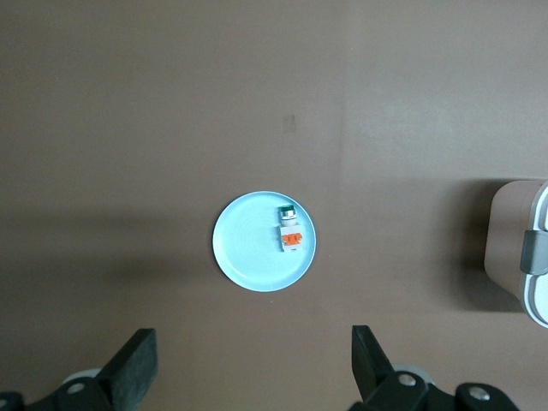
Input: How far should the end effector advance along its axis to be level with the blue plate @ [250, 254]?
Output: about 0.441m
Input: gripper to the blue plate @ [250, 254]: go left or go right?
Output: left
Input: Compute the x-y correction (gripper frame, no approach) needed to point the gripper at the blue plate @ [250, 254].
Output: left by 0.039m, down by 0.060m
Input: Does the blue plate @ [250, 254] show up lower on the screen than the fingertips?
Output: no
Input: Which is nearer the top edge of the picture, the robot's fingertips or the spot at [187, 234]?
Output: the spot at [187, 234]
